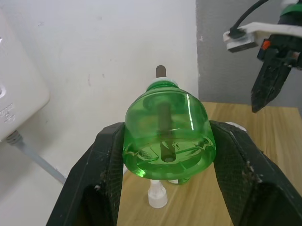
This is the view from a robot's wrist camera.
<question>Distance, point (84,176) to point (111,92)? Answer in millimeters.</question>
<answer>275 millimeters</answer>
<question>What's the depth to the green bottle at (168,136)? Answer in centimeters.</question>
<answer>7.9 centimeters</answer>
